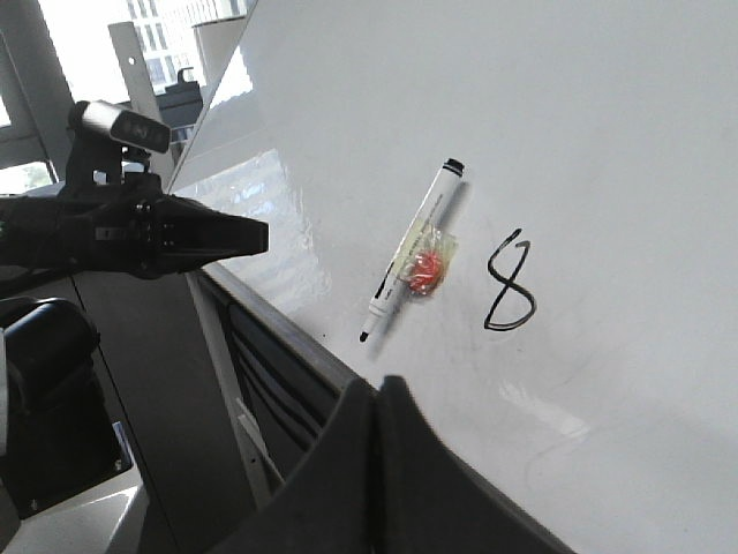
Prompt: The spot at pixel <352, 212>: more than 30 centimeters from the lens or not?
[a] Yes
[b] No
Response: a

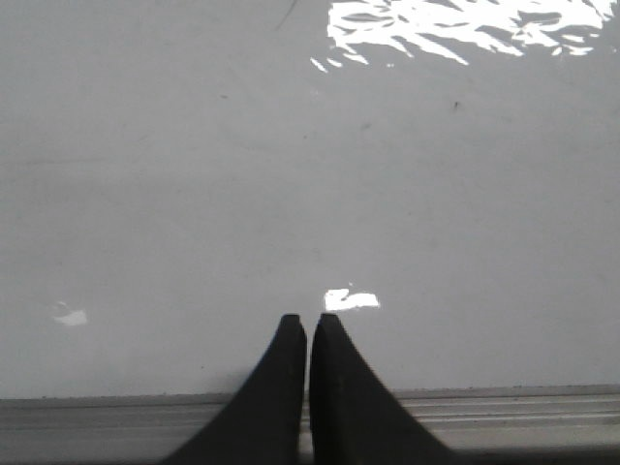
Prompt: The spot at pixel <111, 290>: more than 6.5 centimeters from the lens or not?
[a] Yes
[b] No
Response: a

